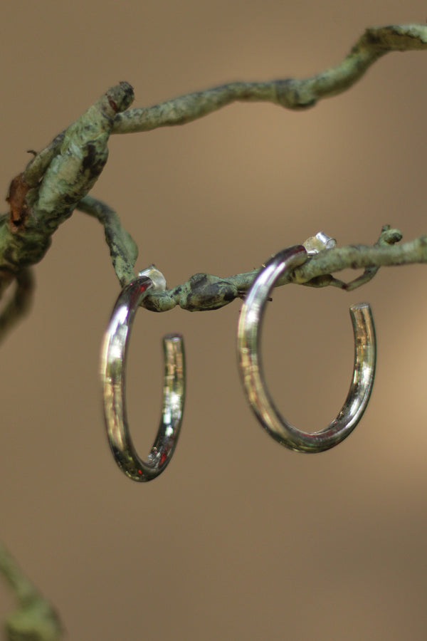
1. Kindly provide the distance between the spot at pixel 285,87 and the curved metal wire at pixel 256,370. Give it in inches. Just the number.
1.5
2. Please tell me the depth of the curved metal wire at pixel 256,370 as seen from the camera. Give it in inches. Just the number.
6.5
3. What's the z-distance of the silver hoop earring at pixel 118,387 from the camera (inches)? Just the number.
6.7
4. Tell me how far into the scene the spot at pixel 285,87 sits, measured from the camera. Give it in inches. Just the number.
6.9
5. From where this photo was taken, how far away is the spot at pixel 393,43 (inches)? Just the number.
6.8
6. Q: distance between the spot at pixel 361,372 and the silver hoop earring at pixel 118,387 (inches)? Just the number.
1.4
